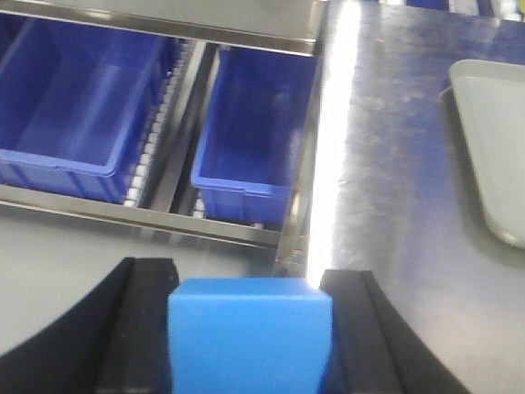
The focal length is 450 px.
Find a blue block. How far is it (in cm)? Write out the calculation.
Location: (251, 338)
Endpoints: (171, 359), (327, 359)
Apparent size = 327 - 171 = 156 px
Physical size ≈ 3.2 cm
Distance from the camera = focal length * physical size / apparent size = 450 * 3.2 / 156 = 9.2 cm
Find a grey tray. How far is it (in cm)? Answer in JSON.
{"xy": [497, 93], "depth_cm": 45.6}
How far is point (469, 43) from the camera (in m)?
0.525
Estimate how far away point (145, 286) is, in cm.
10.1
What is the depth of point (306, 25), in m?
0.618
